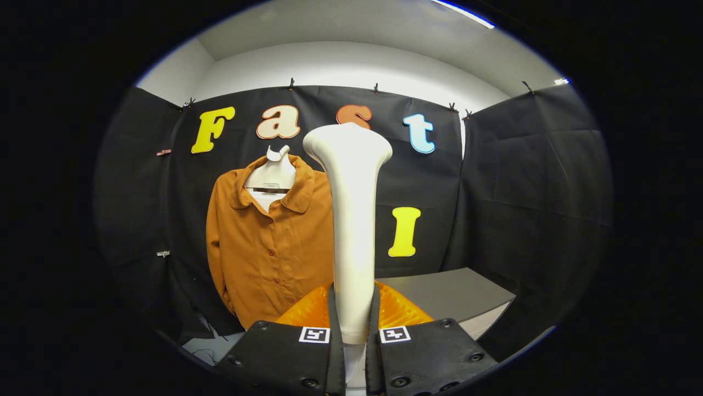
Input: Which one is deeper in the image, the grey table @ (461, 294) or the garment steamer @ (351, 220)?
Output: The grey table lies farther out.
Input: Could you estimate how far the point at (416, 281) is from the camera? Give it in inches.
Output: 22 inches from the camera.
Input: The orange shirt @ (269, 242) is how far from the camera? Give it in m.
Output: About 0.42 meters.
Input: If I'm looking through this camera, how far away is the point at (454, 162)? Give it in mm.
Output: Depth: 933 millimeters.
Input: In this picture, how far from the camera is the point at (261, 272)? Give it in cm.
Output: 41 centimeters.
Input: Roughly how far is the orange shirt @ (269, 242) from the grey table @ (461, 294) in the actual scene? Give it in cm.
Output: I'd say 59 centimeters.
